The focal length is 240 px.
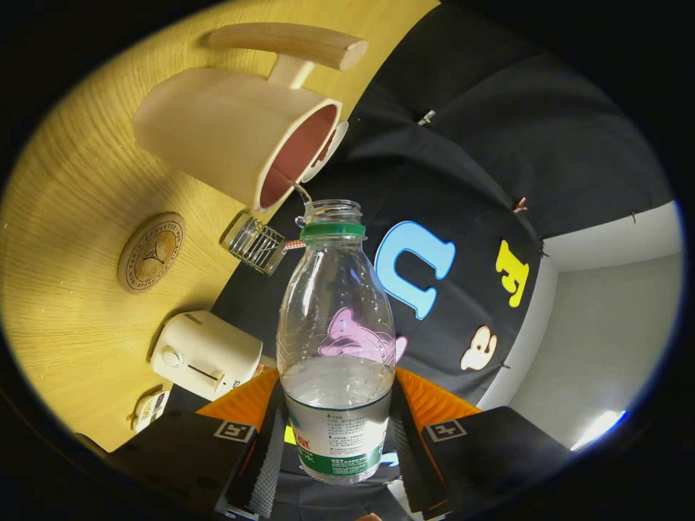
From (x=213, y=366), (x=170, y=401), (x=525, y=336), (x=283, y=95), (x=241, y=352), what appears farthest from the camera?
(x=525, y=336)

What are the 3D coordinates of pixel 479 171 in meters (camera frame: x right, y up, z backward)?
(0.671, 0.522, -0.993)

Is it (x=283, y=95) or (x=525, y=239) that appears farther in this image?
(x=525, y=239)

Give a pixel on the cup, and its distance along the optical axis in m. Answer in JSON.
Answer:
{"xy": [240, 130], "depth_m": 0.062}

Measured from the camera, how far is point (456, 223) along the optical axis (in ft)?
3.000

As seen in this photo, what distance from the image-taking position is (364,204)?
30.55 inches

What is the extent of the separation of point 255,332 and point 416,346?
0.548m

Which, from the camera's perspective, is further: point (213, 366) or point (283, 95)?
point (213, 366)

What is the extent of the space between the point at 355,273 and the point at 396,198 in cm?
78.8

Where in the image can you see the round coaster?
(151,252)

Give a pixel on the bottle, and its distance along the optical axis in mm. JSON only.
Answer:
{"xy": [336, 340], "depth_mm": 92}

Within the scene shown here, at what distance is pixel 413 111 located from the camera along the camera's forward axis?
821 millimetres

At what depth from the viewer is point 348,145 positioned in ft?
2.633

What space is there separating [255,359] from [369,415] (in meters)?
0.269

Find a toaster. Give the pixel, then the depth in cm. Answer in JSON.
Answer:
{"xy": [205, 354], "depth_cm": 25.8}

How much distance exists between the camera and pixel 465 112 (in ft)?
2.371

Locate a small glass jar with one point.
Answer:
(255, 244)

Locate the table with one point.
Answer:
[74,239]

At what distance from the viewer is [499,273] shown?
0.991 metres

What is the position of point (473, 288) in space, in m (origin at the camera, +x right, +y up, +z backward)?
(0.540, -0.131, -0.906)

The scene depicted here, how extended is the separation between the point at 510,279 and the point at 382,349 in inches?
48.93

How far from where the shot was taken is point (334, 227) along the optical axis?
10.3cm

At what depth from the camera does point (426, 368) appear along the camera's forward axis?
78.0 cm
